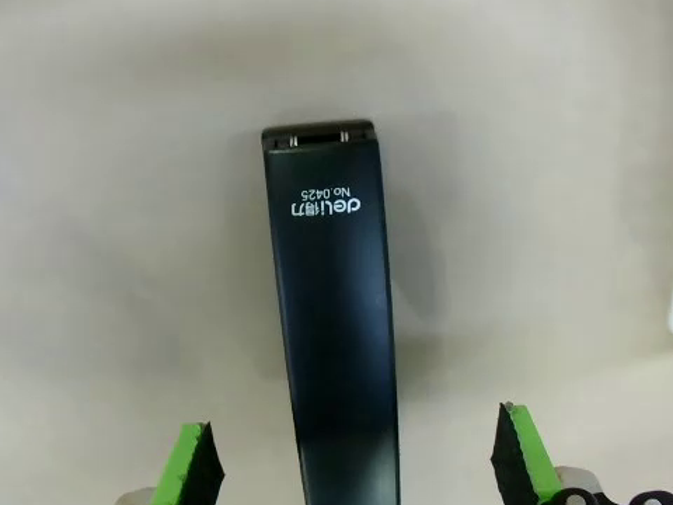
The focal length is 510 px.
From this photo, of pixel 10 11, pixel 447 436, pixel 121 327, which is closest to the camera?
pixel 10 11

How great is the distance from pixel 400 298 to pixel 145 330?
0.090m

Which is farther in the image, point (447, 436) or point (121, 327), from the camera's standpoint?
point (447, 436)

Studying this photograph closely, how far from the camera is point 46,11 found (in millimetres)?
131

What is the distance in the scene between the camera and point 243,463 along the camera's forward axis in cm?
19.4

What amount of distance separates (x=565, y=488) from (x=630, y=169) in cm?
11.7

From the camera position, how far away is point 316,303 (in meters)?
0.123

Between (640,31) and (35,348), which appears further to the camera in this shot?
(35,348)

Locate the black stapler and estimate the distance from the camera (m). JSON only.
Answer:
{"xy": [335, 338], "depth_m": 0.125}

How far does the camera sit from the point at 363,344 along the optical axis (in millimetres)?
125

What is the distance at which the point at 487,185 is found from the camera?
159 mm

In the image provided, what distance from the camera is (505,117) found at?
151 mm

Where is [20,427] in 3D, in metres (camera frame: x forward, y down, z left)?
(0.185, 0.076, 0.139)

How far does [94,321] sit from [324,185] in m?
0.105

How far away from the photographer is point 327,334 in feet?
0.409

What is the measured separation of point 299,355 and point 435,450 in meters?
0.103

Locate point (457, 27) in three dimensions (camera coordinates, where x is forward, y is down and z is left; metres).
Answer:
(0.142, -0.068, -0.037)

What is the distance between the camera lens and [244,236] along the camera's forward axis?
160 mm
